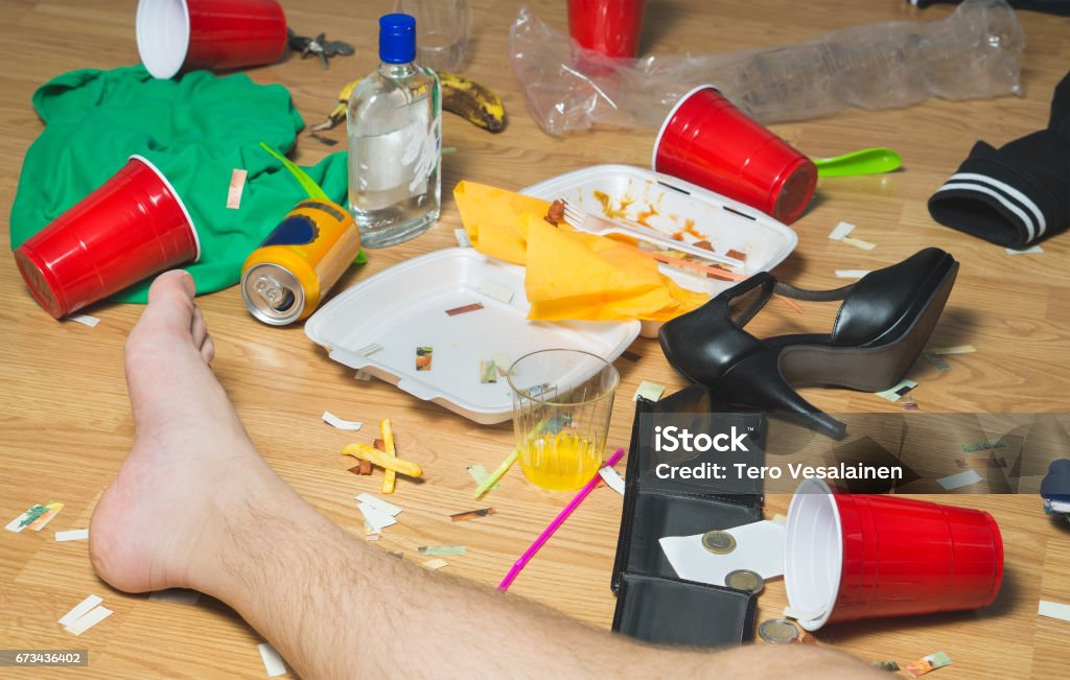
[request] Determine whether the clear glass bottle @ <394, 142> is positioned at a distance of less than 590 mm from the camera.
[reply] no
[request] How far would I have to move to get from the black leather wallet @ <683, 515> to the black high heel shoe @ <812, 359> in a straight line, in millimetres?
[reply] 155 mm
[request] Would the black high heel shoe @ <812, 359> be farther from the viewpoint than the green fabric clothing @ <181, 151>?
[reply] no
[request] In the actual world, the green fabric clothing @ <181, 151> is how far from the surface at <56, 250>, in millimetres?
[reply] 161 mm
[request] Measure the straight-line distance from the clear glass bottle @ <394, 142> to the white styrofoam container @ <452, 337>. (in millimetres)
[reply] 154 mm
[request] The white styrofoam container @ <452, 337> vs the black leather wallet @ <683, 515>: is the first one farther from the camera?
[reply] yes
